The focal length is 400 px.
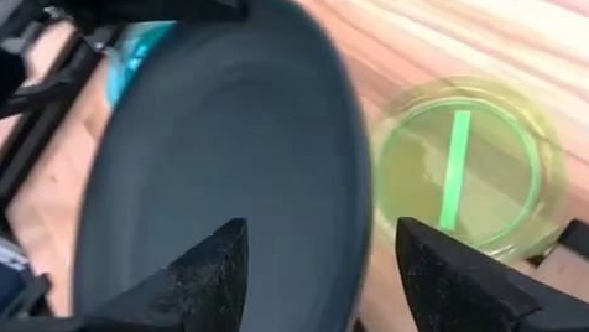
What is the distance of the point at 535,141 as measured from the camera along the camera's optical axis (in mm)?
302

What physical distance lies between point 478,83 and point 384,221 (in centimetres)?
13.7

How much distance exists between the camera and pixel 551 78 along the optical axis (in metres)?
0.307

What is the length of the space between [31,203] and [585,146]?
0.669 meters

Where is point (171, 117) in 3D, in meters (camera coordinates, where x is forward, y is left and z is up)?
(0.208, 0.064, 0.025)

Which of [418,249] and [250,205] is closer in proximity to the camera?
[418,249]

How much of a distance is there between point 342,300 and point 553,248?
0.096 meters

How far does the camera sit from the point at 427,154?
33.7 centimetres

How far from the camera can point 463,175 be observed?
32.1 cm

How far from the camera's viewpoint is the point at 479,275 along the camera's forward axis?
0.236 feet

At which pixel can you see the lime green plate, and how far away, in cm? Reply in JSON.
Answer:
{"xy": [465, 167], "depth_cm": 32.1}

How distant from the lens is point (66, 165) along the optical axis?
1.852 ft

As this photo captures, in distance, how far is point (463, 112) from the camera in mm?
331

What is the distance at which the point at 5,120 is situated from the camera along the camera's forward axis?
655mm

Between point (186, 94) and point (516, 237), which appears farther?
point (516, 237)

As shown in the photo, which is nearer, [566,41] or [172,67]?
[172,67]

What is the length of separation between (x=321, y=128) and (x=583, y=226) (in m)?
0.092

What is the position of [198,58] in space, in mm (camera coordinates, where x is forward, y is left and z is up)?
(196, 47, 52)
